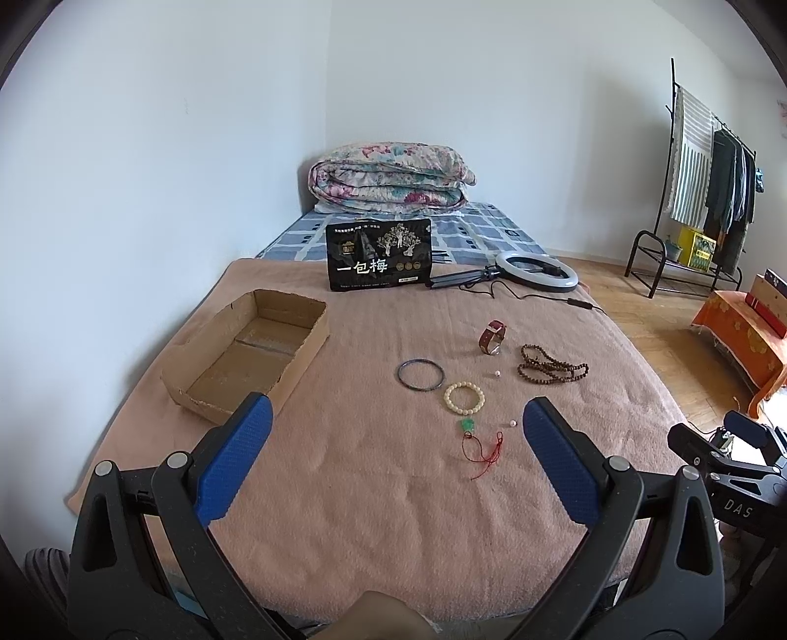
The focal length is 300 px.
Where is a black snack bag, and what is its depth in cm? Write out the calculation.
Position in the image: (370, 254)
Edge pixels: (327, 256), (431, 250)
Size in pixels = √((431 - 327)² + (256 - 250)²) = 104 px
Physical size ≈ 23.6 cm
Distance = focal length × physical size / size in pixels = 300 × 23.6 / 104 = 68.1 cm
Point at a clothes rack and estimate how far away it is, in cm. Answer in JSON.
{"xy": [649, 234], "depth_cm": 142.3}
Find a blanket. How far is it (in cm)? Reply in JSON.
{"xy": [383, 176], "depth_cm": 125.0}
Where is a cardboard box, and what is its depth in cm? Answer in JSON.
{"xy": [260, 343], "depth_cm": 48.3}
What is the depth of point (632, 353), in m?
0.495
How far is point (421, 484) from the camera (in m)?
0.297
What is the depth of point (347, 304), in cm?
62.0
